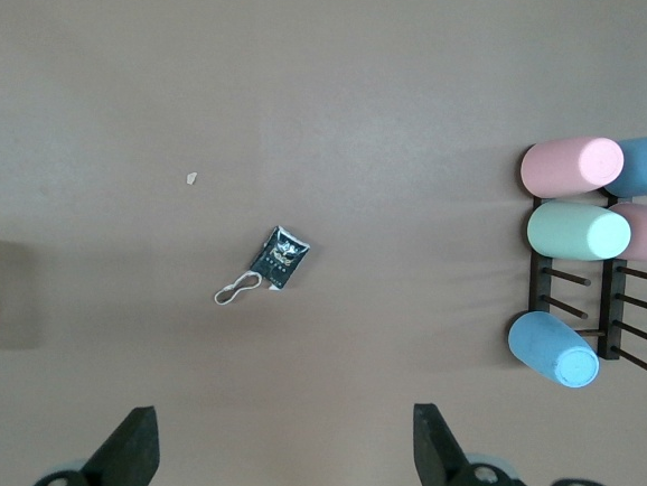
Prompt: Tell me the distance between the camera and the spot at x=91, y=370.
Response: 627 millimetres

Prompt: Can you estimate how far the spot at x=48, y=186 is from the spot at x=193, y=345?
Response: 300 millimetres

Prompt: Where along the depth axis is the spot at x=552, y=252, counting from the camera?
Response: 573 millimetres

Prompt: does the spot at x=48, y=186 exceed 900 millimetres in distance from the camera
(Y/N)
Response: N

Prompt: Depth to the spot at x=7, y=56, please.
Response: 570 millimetres

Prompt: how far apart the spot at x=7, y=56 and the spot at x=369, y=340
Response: 630 millimetres

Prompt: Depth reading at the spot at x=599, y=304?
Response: 633 millimetres

